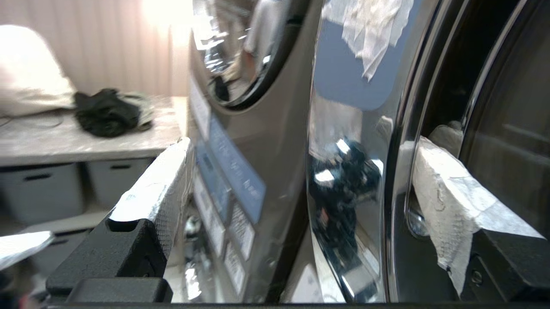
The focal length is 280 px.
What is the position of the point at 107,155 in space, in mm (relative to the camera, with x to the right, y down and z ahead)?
(-664, -3, 1093)

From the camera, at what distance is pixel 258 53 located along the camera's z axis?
0.47 metres

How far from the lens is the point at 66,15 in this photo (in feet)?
3.94

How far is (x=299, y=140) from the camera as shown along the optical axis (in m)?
0.39

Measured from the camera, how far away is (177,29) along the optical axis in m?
1.46

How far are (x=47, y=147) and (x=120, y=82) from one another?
57.9 centimetres

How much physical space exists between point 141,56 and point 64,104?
44.5 cm

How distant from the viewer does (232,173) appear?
58.8 centimetres

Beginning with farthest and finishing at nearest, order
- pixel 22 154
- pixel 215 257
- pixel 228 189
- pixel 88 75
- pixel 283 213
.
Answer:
pixel 88 75
pixel 22 154
pixel 215 257
pixel 228 189
pixel 283 213

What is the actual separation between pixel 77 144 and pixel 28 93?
0.906ft

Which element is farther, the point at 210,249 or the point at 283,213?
the point at 210,249

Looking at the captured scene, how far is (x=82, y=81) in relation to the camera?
1366 millimetres

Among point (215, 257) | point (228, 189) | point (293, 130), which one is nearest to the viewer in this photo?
point (293, 130)

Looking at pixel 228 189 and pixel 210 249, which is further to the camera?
pixel 210 249

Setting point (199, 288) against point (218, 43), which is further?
point (199, 288)

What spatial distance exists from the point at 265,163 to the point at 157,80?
1343mm

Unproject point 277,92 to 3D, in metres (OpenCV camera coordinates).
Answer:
(0.001, -0.099, 0.441)

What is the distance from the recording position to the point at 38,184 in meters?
1.13

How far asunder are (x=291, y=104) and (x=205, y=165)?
0.43 metres

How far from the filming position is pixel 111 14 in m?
1.28

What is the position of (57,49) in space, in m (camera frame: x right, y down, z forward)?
(-0.981, -0.477, 1.243)

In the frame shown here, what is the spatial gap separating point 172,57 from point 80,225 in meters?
0.95

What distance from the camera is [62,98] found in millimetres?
1176
